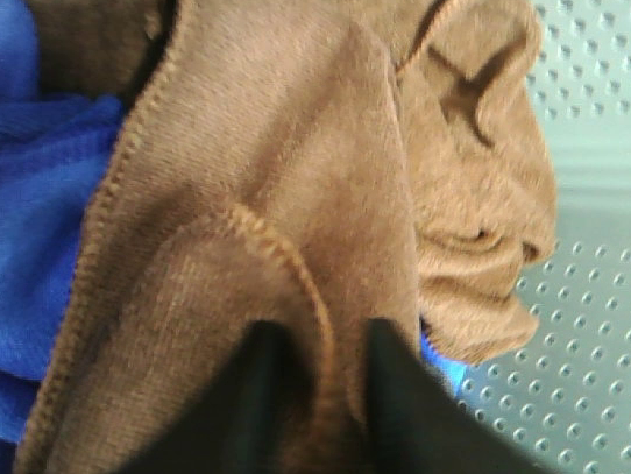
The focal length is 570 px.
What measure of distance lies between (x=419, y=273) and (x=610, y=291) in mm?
85

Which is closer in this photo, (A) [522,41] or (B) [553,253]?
(A) [522,41]

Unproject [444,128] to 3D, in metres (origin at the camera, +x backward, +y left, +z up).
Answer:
(-0.206, -0.046, 0.039)

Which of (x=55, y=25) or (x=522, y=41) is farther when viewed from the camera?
(x=522, y=41)

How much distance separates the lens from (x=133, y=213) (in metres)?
0.13

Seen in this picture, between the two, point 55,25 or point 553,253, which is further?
point 553,253

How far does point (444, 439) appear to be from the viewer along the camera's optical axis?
0.08 meters

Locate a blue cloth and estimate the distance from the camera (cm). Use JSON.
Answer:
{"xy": [7, 225], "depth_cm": 11.4}

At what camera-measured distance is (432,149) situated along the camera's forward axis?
20.4cm

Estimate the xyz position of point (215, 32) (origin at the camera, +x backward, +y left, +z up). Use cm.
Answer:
(-13.8, 2.4, 5.0)

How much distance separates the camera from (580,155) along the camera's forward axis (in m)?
0.25

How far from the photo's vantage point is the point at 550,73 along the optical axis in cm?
22.6

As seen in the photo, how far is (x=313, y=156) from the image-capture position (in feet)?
0.52

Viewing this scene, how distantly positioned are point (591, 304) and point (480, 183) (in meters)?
0.07

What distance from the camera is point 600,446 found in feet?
0.70

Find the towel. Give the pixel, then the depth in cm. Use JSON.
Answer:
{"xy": [264, 167], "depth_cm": 15.4}

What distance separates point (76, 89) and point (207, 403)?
0.10 m

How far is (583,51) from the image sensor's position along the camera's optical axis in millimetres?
207

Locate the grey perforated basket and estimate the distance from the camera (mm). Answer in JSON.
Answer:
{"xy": [601, 342], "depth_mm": 226}

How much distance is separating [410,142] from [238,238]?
10.8cm
